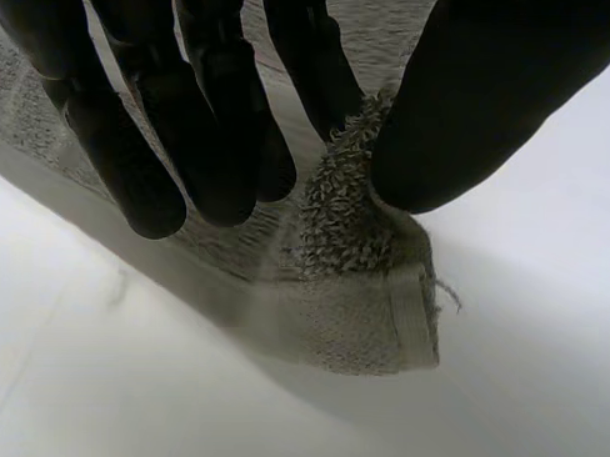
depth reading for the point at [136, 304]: 21.0 cm.
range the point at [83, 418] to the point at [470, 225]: 17.6 cm.
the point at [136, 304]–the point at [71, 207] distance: 6.7 cm.
